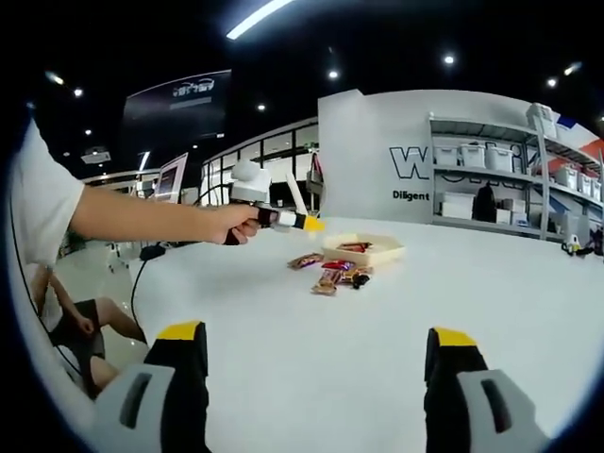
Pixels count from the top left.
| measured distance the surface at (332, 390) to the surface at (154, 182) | 6091 millimeters |
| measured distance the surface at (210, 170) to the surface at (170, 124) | 5219 millimeters |
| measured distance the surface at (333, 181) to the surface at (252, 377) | 2900 millimeters |
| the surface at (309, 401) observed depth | 118 millimeters |
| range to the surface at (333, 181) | 2850 millimeters |
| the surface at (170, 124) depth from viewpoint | 595 millimeters |
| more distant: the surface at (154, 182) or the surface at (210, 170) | the surface at (210, 170) |
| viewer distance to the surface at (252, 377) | 139 millimeters |
